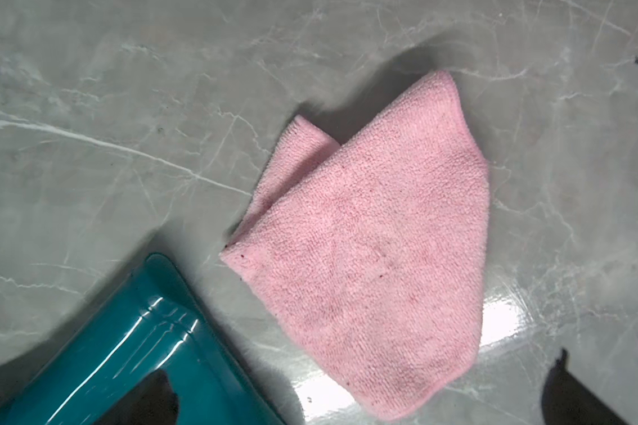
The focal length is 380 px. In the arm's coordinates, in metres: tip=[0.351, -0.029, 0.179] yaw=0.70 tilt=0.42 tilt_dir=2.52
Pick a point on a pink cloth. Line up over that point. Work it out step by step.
Pink cloth: at (356, 247)
Spot straight below the gripper: (369, 251)
Error right in the picture ≈ -0.007 m
Error up in the picture ≈ 0.002 m
Picture right, in the arm's axes = (cos(yaw), sin(yaw)) = (cos(0.70), sin(0.70)) = (0.765, 0.644)
Picture up, in the arm's axes = (-sin(yaw), cos(yaw)) = (-0.644, 0.765)
Move = error right × picture right + error up × picture up = -0.007 × (0.765, 0.644) + 0.002 × (-0.644, 0.765) = (-0.007, -0.003) m
New position = tip + move = (0.351, -0.029) + (-0.007, -0.003) = (0.344, -0.032) m
Distance to move = √((-0.007)² + (-0.003)²) = 0.008 m
Lined up before the move (within 0.02 m)? 0.008 < 0.02, so yes
